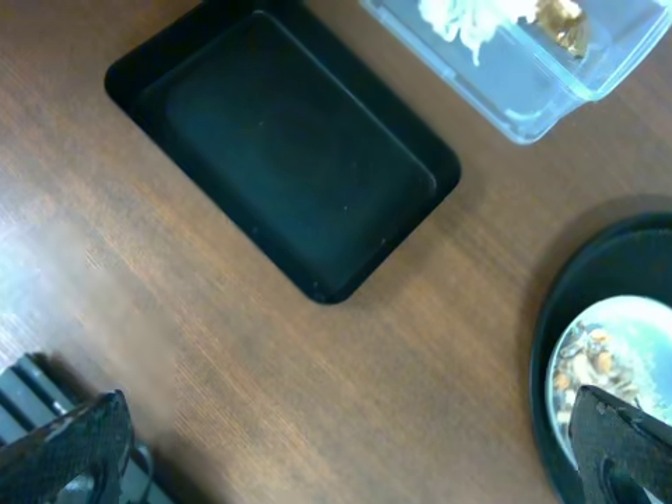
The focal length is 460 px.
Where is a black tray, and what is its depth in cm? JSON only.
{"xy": [256, 100], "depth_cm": 42.8}
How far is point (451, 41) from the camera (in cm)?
47.2
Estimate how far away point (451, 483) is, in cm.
39.5
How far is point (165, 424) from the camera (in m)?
0.361
